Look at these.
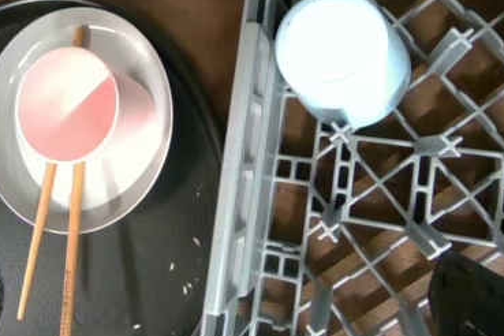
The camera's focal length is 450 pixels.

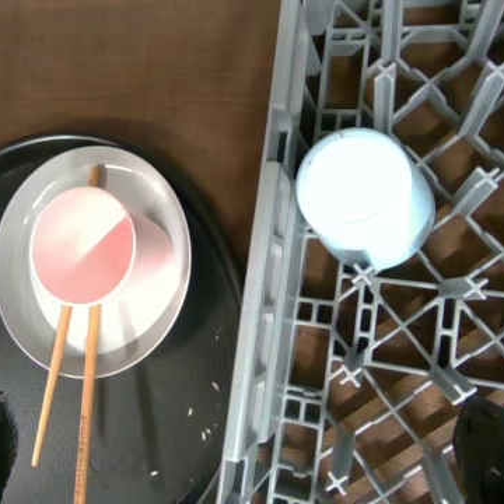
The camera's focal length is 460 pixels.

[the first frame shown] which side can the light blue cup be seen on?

right

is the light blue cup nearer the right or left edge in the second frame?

right

